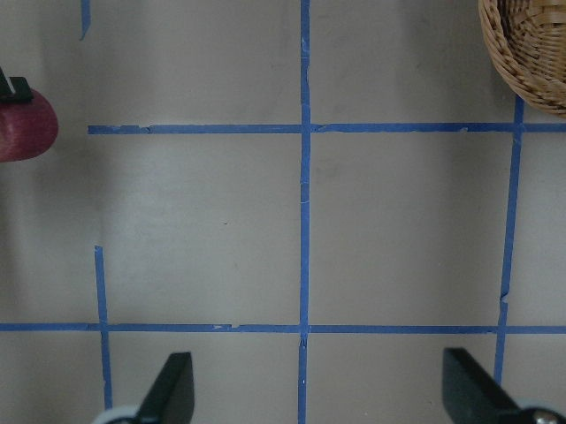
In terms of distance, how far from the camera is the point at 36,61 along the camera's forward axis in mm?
459

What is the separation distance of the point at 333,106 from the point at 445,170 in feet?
0.476

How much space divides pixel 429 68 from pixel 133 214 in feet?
1.224

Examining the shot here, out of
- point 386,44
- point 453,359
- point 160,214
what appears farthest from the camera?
point 160,214

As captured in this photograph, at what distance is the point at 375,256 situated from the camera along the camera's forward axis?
1.581ft

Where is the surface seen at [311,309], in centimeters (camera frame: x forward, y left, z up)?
(49.3, -3.2, -11.7)

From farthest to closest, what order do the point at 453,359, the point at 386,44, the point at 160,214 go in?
the point at 160,214
the point at 386,44
the point at 453,359

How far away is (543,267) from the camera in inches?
18.85

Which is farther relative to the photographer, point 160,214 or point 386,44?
point 160,214

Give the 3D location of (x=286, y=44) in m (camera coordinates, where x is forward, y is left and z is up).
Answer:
(0.449, -0.002, 0.183)

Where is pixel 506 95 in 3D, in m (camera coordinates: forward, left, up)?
(0.452, -0.244, 0.128)

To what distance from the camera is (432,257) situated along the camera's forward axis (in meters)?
0.480

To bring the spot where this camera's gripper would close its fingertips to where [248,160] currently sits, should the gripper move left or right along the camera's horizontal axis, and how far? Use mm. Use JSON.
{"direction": "left", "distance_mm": 53}

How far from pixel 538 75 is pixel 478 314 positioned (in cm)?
27.6

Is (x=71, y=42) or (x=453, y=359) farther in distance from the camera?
(x=71, y=42)

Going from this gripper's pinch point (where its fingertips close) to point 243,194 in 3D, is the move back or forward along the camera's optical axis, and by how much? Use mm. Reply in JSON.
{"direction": "forward", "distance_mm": 315}

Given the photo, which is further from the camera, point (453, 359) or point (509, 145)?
point (509, 145)

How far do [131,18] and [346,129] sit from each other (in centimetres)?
26.6

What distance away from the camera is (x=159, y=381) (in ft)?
0.406

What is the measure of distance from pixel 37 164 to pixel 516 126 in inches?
21.48

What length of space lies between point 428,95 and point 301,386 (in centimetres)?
37.5

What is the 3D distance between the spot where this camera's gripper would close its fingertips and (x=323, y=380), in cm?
37.9

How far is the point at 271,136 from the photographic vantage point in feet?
1.523

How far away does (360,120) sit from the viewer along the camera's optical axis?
459 mm

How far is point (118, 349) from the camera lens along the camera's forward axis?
507 millimetres

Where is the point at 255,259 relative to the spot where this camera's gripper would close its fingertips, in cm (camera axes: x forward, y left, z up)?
(32.6, 4.7, 0.2)

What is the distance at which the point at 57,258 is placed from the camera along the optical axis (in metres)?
0.492
